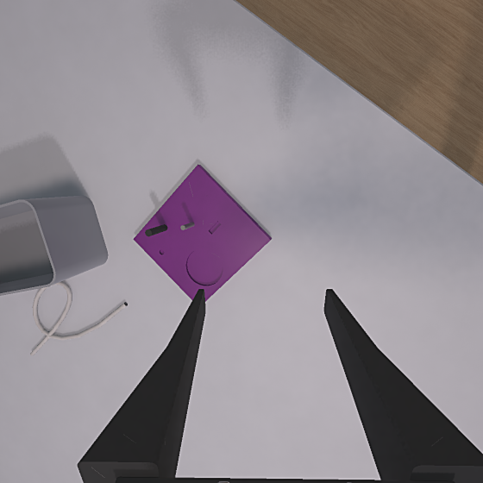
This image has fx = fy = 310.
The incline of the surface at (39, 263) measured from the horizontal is 0 deg.
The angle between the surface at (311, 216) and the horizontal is 0 deg.
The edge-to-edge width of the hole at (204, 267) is 1.8 in.
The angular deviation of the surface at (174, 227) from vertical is 90 deg.
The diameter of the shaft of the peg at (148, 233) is 0.3 in.
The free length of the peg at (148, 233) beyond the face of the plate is 1.5 in.
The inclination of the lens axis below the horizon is 73 deg.
